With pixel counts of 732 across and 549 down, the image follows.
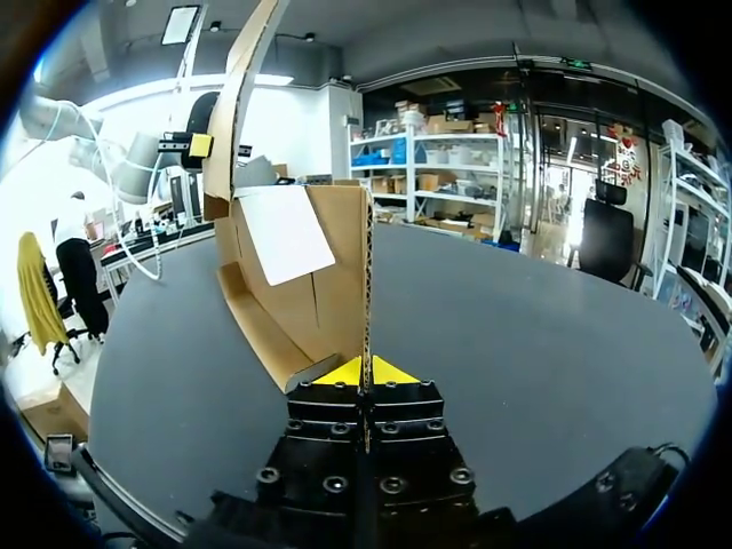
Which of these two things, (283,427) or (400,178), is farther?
(400,178)

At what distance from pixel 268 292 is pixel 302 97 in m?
4.040

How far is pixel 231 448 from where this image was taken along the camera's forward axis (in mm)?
102

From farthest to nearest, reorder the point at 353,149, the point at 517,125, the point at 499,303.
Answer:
the point at 353,149 > the point at 517,125 > the point at 499,303

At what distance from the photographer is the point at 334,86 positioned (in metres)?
2.980

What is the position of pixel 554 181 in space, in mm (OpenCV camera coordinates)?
(3191, -1604, 2998)

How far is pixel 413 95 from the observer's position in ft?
11.054

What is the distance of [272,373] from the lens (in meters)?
0.170

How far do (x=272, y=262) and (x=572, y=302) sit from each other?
35.7 centimetres

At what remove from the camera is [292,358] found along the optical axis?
189 millimetres

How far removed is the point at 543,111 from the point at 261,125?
458.6 cm

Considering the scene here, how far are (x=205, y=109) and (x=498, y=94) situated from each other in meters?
4.265

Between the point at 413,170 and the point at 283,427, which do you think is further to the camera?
the point at 413,170

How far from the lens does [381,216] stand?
316.3 cm

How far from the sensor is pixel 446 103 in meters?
2.085

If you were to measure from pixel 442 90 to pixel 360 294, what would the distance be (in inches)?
182.13

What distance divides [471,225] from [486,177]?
601 millimetres

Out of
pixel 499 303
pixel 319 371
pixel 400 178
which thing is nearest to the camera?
pixel 319 371

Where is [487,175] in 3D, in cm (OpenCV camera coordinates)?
(135.3, -112.3, 233.1)

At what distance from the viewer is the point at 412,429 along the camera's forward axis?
0.066 m

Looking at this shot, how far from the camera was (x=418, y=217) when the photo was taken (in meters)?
3.026

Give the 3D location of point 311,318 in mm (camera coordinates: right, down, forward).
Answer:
(-38, 29, 156)
